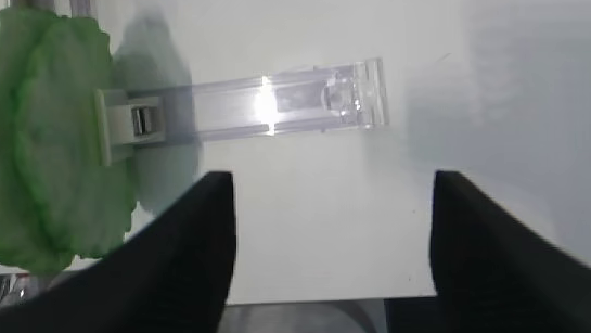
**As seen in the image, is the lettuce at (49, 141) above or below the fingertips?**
The lettuce at (49, 141) appears above the fingertips in the image.

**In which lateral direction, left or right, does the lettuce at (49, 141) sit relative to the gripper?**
I'm going with left.

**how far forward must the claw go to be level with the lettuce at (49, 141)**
Still 9.8 centimeters.

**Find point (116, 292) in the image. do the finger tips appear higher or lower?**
In the image, the finger tips appear higher than point (116, 292).

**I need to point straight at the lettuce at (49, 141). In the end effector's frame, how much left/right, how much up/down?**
Move 11.5 centimeters left and 2.3 centimeters down.

